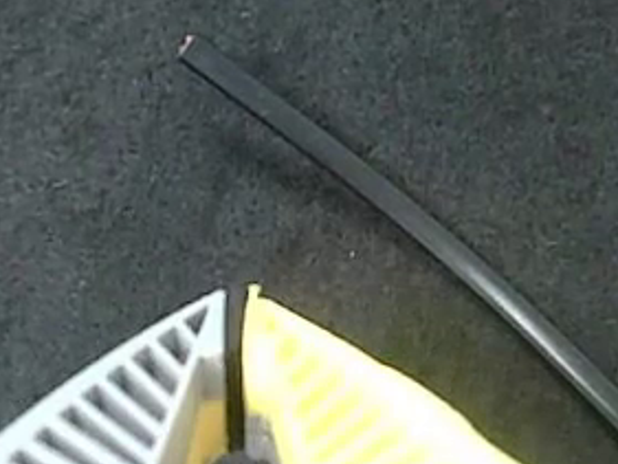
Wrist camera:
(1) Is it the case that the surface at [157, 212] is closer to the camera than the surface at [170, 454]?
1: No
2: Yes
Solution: 1: No
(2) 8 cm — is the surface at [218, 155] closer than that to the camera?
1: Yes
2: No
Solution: 2: No
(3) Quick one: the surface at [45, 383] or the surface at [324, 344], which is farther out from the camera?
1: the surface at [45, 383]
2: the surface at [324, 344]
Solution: 1: the surface at [45, 383]
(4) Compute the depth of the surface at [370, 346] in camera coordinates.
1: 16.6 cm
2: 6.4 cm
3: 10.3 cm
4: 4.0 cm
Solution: 1: 16.6 cm
